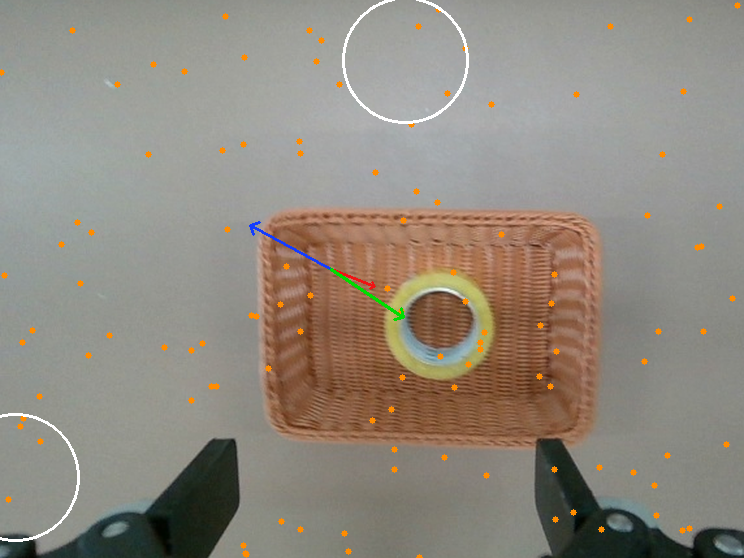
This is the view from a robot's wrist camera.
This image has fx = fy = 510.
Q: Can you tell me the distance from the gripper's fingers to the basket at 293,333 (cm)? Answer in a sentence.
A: Measured at the fingertips, my distance to the basket at 293,333 is 40.9 cm.
